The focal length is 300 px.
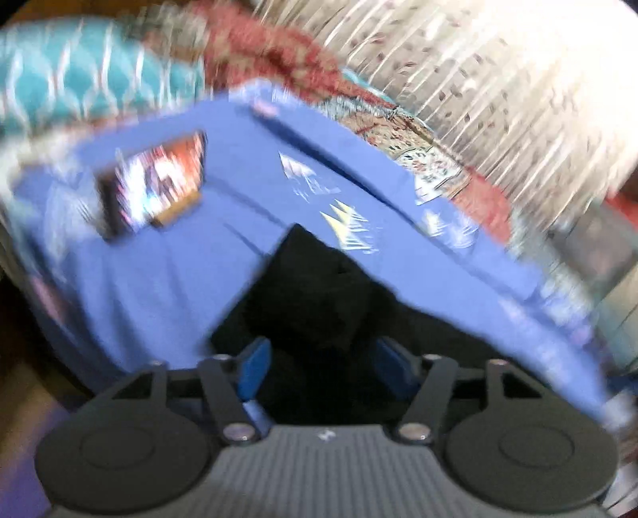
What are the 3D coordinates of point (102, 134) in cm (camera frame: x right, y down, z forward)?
(-33.5, -20.7, 31.3)

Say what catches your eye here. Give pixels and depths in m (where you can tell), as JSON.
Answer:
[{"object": "red patterned blanket", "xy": [280, 51], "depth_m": 0.718}, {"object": "lit screen", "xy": [156, 183], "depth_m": 0.265}, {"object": "teal patterned cushion", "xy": [80, 75]}, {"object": "pale curtain", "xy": [498, 72], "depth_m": 1.008}, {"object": "blue sheet", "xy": [167, 262], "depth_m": 0.248}]

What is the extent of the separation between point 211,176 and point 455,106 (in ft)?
4.325

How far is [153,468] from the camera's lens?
0.140 feet

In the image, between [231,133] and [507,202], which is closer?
[231,133]

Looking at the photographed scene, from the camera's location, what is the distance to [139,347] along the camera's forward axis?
19.3 cm

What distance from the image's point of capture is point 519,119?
1.112 meters

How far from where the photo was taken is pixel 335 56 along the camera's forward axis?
115.7cm

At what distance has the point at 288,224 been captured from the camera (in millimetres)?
373

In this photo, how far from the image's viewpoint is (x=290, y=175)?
504 millimetres

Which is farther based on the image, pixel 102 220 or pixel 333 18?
pixel 333 18

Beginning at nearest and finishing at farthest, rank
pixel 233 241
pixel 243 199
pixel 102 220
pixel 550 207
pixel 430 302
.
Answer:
pixel 102 220, pixel 233 241, pixel 243 199, pixel 430 302, pixel 550 207

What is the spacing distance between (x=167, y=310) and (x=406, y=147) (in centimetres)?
74.1

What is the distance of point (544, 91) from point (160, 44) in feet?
5.257

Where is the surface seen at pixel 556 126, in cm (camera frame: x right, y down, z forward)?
(119.0, -76.2, 104.8)

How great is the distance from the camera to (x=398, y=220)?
62.3cm

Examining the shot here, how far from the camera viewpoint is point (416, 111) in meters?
1.244

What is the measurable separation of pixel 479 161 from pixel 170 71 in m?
1.424
